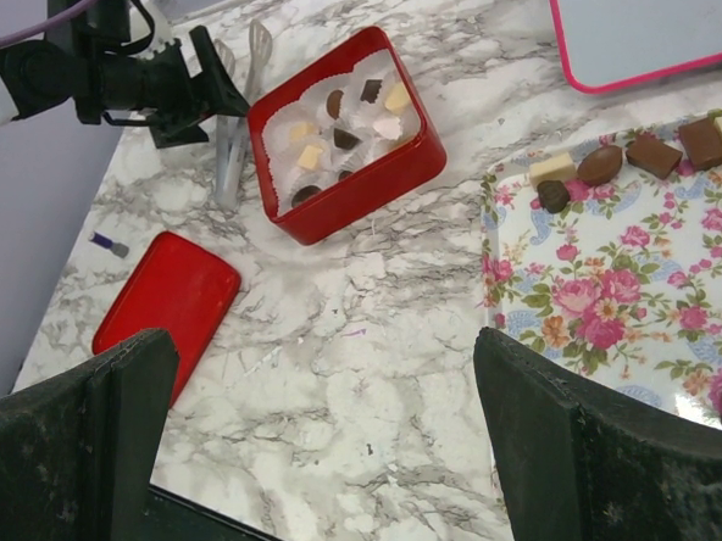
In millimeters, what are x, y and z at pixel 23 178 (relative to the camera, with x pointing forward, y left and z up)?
(786, 517, 141)

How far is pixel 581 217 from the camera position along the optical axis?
1.427ft

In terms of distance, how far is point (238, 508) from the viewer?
485 mm

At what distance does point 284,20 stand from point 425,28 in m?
0.252

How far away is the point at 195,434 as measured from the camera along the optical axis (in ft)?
1.785

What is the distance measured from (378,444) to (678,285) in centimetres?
25.9

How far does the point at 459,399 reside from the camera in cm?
42.9

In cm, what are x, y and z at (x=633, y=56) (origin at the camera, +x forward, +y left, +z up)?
(43.1, -21.9, 17.2)

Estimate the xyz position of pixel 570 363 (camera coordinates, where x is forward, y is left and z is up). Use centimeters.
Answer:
(39.6, -15.4, -6.9)

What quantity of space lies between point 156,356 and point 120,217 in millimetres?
717

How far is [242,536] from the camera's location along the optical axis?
47.2 cm

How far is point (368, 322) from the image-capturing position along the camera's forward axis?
0.497 metres

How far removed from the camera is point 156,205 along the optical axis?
2.422 feet

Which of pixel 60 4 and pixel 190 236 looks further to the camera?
pixel 190 236

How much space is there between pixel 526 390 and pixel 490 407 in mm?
28

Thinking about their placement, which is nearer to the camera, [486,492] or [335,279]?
[486,492]

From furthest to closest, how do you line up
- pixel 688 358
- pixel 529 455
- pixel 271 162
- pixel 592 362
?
1. pixel 271 162
2. pixel 592 362
3. pixel 688 358
4. pixel 529 455

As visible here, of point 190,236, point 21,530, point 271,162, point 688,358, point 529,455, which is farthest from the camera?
point 190,236

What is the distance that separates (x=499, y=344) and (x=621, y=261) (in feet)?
1.063

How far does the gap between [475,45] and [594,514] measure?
0.568 m

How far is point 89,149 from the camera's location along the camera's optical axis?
34.60 inches

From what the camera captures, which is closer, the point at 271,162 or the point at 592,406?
the point at 592,406

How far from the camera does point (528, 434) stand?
107mm
